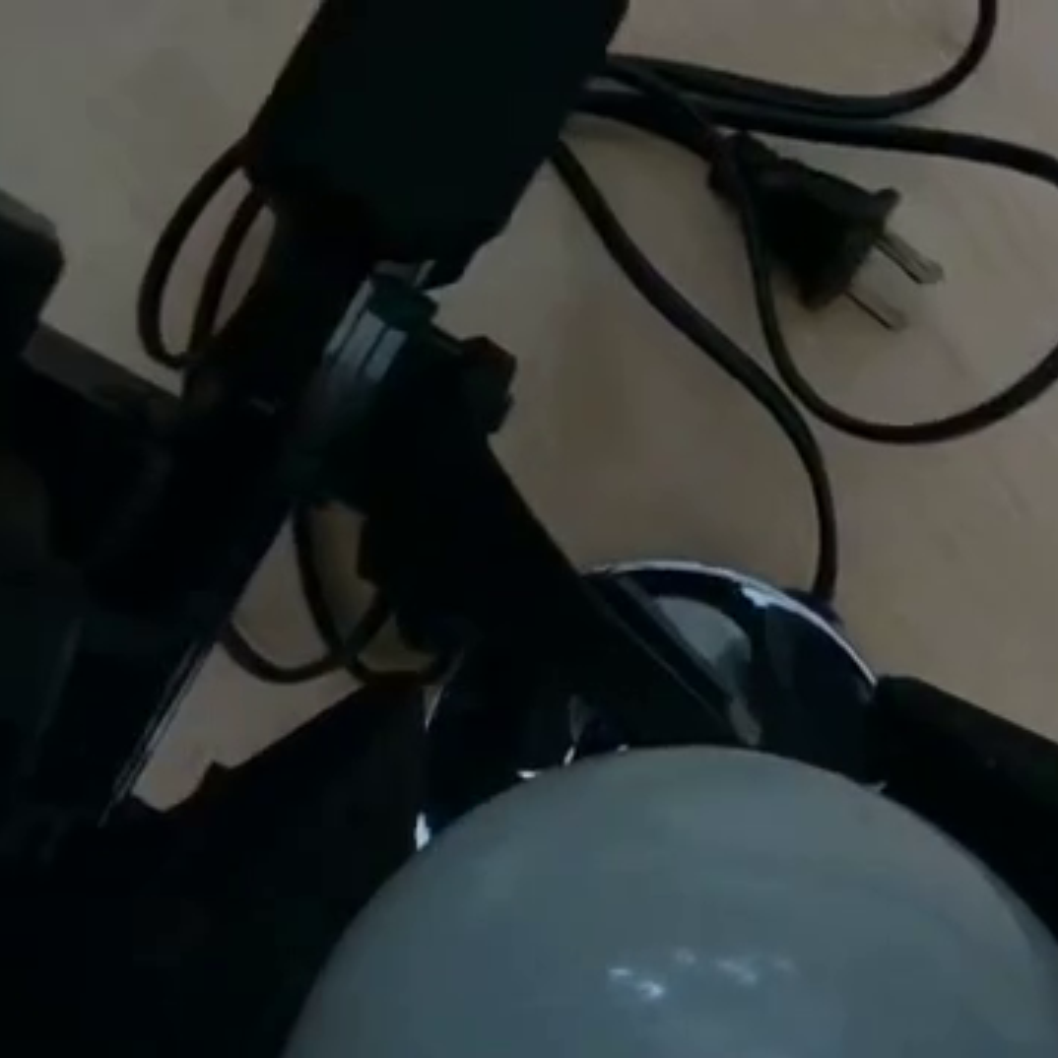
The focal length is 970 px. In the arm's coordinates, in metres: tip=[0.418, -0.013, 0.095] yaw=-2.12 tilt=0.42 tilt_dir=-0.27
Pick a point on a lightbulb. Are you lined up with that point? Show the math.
Lightbulb: at (707, 917)
Going straight down, the gripper lands at: (655, 700)
Gap right in the image ≈ 0.004 m
Gap up in the image ≈ -0.007 m
Image right, in the arm's axes = (cos(yaw), sin(yaw)) = (cos(-2.12), sin(-2.12)) = (-0.522, -0.853)
Image up, in the arm's axes = (-sin(yaw), cos(yaw)) = (0.853, -0.522)
Move = gap right × image right + gap up × image up = 0.004 × (-0.522, -0.853) + (-0.007) × (0.853, -0.522) = (-0.008, 0.000) m
Goal = tip + move = (0.418, -0.013) + (-0.008, 0.000) = (0.410, -0.013) m
Length of the move = √((-0.008)² + 0.000²) = 0.008 m
Lined up (within 0.02 m)? 0.008 < 0.02, so yes
